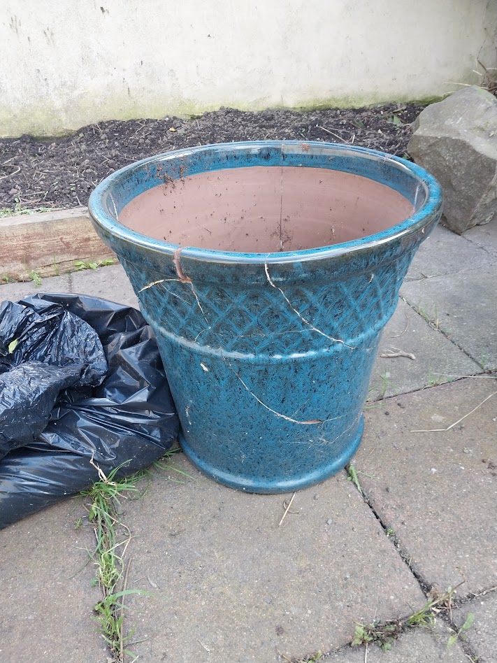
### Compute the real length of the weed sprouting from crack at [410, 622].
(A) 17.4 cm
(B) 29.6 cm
A

